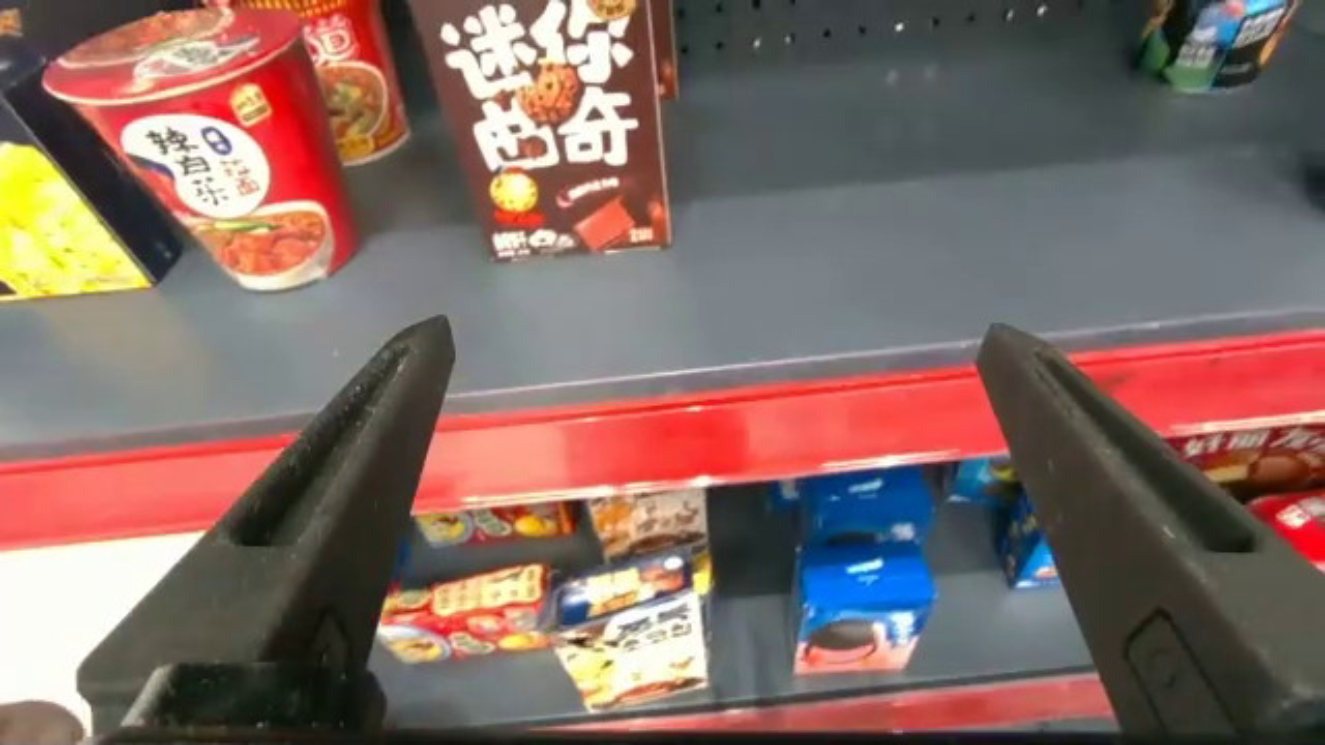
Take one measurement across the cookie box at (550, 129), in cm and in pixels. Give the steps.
Physical size ≈ 8.2 cm
Opposite edges: (451, 130), (660, 128)
Apparent size = √((660 - 451)² + (130 - 128)²) = 209 px
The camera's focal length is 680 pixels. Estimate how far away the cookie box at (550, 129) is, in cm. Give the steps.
Distance from the camera = focal length × physical size / apparent size = 680 × 8.2 / 209 = 26.7 cm
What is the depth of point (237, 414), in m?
0.250
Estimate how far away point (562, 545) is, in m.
0.627
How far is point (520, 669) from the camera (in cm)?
58.0
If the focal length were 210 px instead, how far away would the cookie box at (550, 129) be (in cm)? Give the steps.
Distance from the camera = focal length × physical size / apparent size = 210 × 8.2 / 209 = 8.2 cm
